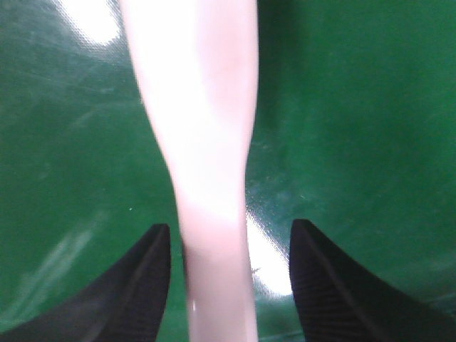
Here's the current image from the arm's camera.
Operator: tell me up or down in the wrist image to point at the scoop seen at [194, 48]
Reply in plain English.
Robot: As shown by the wrist cam, the gripper reaches the scoop seen at [194, 48] in aim by moving up.
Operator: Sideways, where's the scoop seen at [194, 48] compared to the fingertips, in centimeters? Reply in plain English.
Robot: The lateral shift required before the jaws line up with the scoop seen at [194, 48] is 1.0 cm to the left.
